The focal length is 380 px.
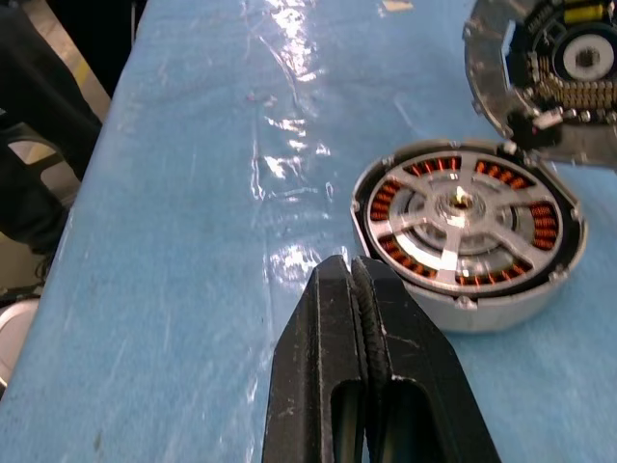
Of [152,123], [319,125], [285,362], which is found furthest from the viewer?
[152,123]

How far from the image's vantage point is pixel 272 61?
0.327 metres

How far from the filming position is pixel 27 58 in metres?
0.827

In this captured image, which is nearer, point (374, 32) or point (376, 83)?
point (376, 83)

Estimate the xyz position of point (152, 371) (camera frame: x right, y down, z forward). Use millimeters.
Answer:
(-68, 62, 173)

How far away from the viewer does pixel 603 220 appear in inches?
7.07

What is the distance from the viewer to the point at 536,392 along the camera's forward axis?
0.140 metres

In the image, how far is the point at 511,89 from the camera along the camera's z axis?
146 mm

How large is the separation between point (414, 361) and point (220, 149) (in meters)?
0.233

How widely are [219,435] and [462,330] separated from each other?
10.4 centimetres

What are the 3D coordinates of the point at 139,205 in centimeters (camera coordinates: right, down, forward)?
(-10.6, -1.9, 24.5)

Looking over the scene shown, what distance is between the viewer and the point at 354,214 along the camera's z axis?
16.4cm

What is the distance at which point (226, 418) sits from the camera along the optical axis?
0.507 ft

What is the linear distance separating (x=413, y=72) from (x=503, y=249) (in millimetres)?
184

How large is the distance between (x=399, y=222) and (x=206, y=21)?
367 millimetres

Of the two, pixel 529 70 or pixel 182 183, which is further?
pixel 182 183

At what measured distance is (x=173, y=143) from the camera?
0.283m

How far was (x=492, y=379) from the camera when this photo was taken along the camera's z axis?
145mm

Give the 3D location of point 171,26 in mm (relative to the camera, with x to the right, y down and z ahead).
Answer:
(-147, -233, 418)

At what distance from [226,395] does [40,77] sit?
98.3 centimetres

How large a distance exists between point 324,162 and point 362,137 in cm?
3.2

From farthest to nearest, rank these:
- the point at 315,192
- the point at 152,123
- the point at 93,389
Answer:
the point at 152,123, the point at 315,192, the point at 93,389
